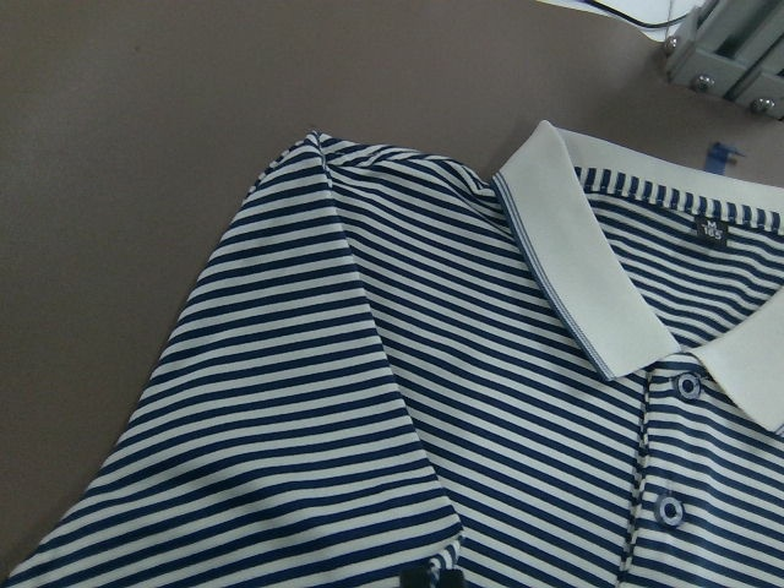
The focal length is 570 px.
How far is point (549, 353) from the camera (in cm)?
22.9
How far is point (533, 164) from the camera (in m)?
0.25
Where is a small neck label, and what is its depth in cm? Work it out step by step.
Location: (712, 229)
Opposite edges: (696, 228), (726, 235)
Apparent size = √((726 − 696)² + (235 − 228)²) = 31 px
Physical size ≈ 1.4 cm
Distance from the camera = focal length × physical size ÷ apparent size = 570 × 1.4 ÷ 31 = 25.7 cm
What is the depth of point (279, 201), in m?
0.23
